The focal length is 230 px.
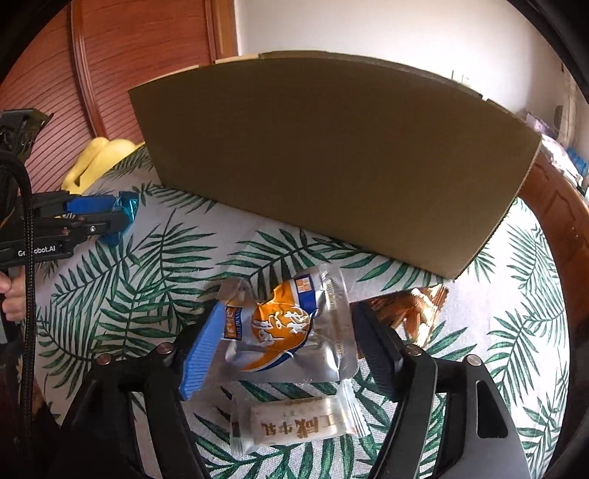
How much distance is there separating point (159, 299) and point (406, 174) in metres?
0.170

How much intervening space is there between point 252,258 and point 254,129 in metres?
0.086

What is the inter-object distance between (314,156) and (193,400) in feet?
0.495

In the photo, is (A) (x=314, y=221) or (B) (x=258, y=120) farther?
(A) (x=314, y=221)

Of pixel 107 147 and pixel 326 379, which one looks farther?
pixel 107 147

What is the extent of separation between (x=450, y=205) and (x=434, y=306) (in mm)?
55

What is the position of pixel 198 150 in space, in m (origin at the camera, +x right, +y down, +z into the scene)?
(-0.070, -0.073, 0.157)

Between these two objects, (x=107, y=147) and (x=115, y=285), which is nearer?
(x=115, y=285)

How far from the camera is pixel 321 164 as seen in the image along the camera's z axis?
121mm

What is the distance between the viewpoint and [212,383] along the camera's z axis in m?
0.102

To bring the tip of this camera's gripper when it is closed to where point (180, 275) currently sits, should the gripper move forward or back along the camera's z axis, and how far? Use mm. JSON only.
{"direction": "forward", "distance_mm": 20}

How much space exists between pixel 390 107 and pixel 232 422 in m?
0.165

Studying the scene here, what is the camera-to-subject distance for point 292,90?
93 mm

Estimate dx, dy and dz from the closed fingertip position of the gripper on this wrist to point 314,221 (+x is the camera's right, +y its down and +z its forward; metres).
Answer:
(0.018, -0.052, 0.031)

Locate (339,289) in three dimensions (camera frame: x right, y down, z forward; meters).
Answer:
(0.029, 0.025, 0.125)

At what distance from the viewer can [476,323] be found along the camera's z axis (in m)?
0.111

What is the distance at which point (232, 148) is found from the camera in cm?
14.0

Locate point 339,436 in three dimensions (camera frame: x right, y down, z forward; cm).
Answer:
(2.4, 9.1, 7.7)

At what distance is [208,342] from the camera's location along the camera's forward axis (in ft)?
0.282

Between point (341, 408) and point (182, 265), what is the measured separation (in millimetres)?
139

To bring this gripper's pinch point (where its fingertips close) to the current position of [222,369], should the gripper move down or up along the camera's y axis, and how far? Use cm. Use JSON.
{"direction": "down", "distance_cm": 3.2}

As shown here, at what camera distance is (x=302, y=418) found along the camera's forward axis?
79 millimetres

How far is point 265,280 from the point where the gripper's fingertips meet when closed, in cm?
2.6

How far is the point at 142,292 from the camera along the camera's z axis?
5.47 inches

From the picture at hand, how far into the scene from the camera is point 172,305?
13.3cm

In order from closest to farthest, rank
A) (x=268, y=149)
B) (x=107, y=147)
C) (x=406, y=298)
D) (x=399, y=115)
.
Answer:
(x=399, y=115)
(x=406, y=298)
(x=268, y=149)
(x=107, y=147)

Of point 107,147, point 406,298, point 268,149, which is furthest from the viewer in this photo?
point 107,147
